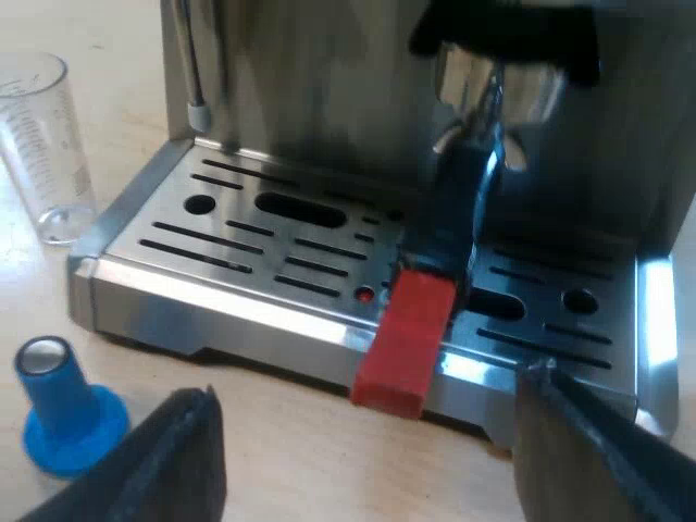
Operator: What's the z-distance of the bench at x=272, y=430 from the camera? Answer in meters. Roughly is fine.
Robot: 0.36 meters
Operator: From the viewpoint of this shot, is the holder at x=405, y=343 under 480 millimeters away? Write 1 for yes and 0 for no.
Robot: 1
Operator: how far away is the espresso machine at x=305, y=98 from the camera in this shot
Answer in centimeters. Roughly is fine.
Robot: 39 centimeters
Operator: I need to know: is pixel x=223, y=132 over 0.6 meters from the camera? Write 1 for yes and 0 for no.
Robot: 0
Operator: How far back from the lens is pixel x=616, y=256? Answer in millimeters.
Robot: 384 millimeters
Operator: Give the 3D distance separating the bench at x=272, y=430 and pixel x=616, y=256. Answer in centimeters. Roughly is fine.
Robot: 22 centimeters
